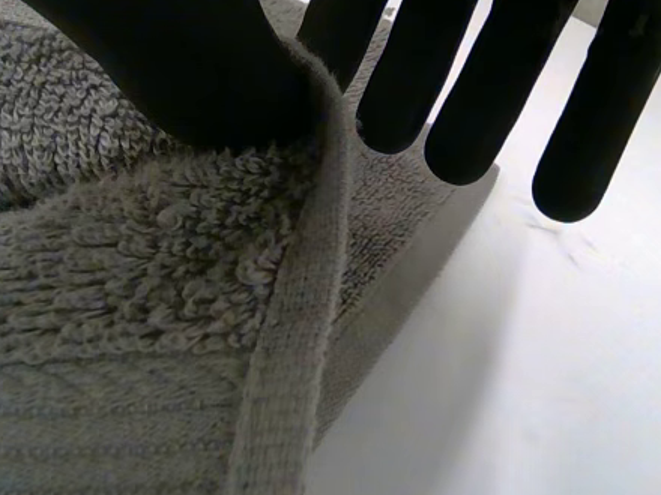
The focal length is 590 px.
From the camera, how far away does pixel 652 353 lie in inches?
9.67

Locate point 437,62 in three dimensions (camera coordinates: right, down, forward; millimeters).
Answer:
(24, -42, 129)

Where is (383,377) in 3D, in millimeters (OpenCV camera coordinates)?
(18, 42, 197)

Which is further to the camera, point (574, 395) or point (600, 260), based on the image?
point (600, 260)

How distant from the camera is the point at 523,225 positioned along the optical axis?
0.915ft

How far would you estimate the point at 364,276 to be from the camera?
0.220 metres

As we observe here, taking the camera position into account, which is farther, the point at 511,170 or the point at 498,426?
the point at 511,170

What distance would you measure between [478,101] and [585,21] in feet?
1.766

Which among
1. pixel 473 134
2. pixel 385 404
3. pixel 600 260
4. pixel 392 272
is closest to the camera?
pixel 473 134

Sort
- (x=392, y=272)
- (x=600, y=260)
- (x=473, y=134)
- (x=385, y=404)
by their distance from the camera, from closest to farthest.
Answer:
(x=473, y=134)
(x=385, y=404)
(x=392, y=272)
(x=600, y=260)

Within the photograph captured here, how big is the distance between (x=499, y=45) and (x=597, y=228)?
20.5cm

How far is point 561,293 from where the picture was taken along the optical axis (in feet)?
0.829

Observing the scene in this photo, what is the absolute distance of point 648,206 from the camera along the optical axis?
13.06 inches

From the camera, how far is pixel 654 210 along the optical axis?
331 millimetres

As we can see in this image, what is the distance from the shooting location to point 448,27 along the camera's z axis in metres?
0.128

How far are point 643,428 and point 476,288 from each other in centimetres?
8.0

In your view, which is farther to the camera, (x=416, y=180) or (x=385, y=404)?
(x=416, y=180)

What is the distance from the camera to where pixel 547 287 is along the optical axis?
25.3cm

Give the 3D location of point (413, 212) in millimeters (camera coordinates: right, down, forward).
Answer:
(36, -15, 252)

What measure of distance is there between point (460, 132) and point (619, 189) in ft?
0.828

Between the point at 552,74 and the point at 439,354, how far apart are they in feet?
1.025

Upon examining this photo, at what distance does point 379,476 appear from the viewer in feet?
0.570

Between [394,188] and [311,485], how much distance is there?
13.1cm
